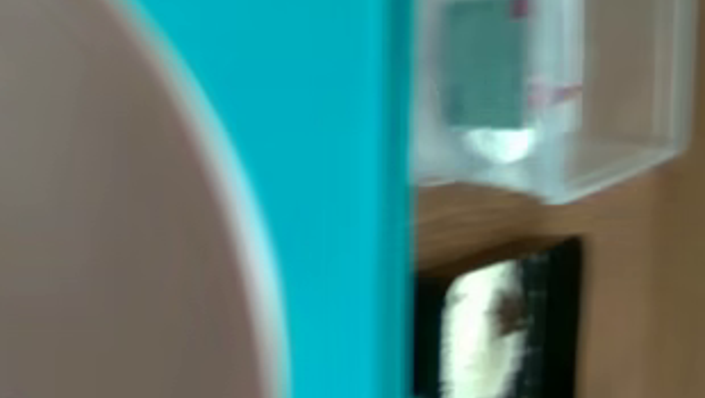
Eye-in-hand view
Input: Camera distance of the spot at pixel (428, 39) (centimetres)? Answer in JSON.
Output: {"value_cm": 47.2}
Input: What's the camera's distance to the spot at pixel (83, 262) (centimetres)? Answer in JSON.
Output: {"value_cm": 13.4}
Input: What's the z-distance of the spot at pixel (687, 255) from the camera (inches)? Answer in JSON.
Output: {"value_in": 41.7}
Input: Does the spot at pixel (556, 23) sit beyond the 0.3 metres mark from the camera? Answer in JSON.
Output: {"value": true}
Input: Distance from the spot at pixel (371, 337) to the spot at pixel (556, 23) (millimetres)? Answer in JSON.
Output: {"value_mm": 223}
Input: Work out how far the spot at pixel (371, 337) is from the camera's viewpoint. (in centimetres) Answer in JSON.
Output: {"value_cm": 48.3}
